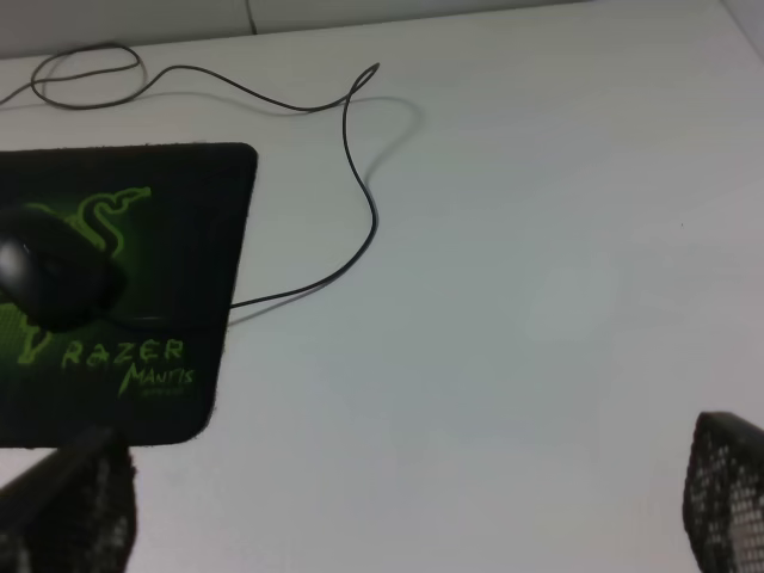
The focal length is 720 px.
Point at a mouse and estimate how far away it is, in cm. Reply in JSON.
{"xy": [56, 275], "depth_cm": 44.6}
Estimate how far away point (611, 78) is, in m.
0.570
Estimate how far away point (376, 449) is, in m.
0.390
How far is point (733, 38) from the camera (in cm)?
59.1
